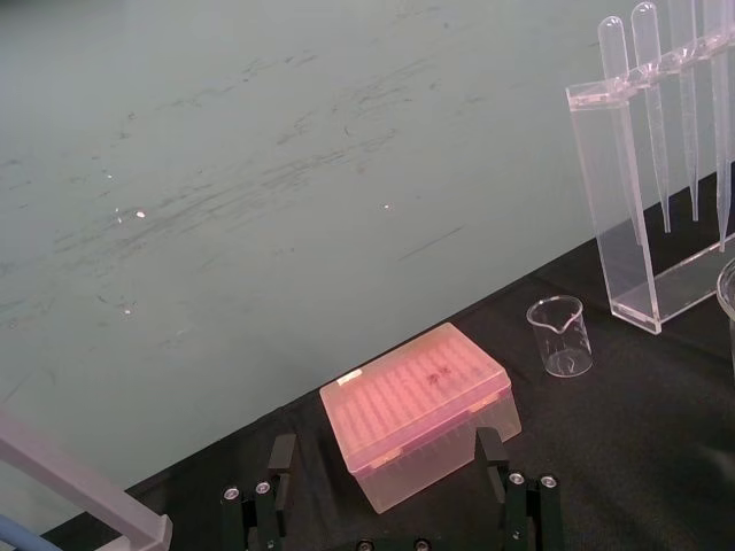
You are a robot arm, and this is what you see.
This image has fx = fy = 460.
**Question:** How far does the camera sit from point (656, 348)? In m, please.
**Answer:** 0.313

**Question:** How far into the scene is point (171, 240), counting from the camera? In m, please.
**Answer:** 0.595

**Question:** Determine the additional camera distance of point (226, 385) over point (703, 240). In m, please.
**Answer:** 0.292

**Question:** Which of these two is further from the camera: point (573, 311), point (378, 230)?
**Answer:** point (378, 230)

